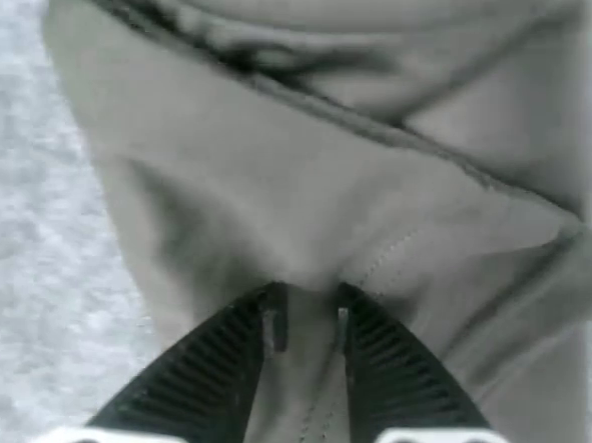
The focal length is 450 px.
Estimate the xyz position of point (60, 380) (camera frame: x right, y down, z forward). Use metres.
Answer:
(-0.073, 0.049, 0.143)

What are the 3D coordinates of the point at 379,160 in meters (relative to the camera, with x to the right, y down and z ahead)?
(0.019, -0.014, 0.103)

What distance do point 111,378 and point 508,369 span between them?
0.119 meters

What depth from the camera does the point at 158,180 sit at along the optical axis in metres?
0.110

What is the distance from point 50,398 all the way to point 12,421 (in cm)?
2.0

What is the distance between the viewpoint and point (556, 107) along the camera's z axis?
0.321ft

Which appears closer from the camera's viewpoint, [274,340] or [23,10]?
[23,10]

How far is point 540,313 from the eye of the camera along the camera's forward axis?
0.120m

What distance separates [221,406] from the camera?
8.7 centimetres

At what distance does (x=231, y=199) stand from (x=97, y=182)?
33mm

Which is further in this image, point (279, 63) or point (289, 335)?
point (289, 335)

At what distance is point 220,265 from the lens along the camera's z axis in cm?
12.0

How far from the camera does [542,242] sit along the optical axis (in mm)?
111

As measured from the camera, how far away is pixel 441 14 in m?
0.090

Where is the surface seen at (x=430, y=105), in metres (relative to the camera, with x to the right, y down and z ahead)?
(0.030, -0.026, 0.099)

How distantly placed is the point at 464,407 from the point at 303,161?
0.061 metres

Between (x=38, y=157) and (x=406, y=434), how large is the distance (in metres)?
0.102

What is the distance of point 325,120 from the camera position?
0.100 metres

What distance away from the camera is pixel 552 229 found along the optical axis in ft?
0.354

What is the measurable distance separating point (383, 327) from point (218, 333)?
39mm
